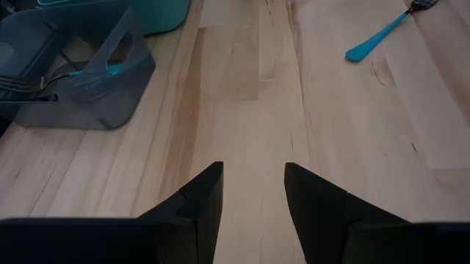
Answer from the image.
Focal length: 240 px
Question: If the camera had to dodge the blue handle at x=356, y=54, which way should it dodge, left or right?
Answer: left

Question: Which border of the image, left or right, is nearer to the grey bin at x=98, y=95?
Answer: left

